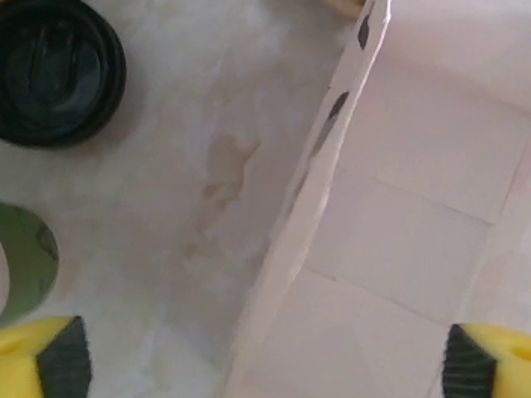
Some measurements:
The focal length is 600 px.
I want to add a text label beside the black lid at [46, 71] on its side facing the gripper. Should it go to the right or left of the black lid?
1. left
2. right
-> 2.
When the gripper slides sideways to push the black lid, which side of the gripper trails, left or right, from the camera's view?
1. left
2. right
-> 2.
